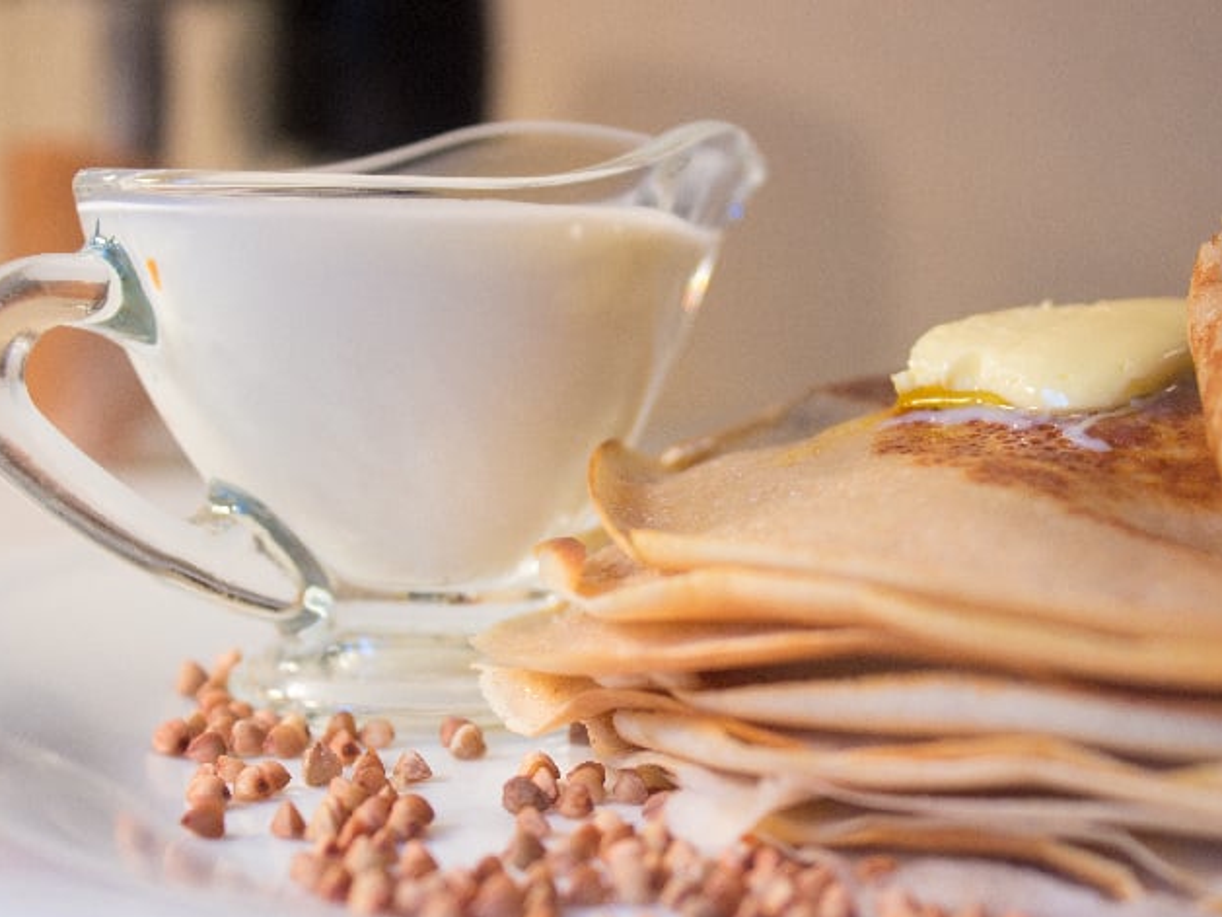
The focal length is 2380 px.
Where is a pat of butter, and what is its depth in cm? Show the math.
Position in the image: (1051, 357)
Edge pixels: (892, 380), (1187, 341)
Apparent span = √((1187 − 892)² + (380 − 341)²) = 298 px
Physical span ≈ 4.1 cm
Distance from the camera = focal length × physical span / apparent span = 2380 × 4.1 / 298 = 32.7 cm
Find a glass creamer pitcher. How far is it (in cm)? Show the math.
Position in the image: (362, 374)
Edge pixels: (18, 485), (759, 182)
Apparent span = √((759 − 18)² + (485 − 182)²) = 801 px
Physical span ≈ 12.0 cm
Distance from the camera = focal length × physical span / apparent span = 2380 × 12.0 / 801 = 35.7 cm
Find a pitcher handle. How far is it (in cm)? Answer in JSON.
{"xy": [76, 476], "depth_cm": 34.5}
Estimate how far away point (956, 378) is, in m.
0.33
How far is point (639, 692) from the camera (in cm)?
29.3
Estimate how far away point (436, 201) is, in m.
0.35
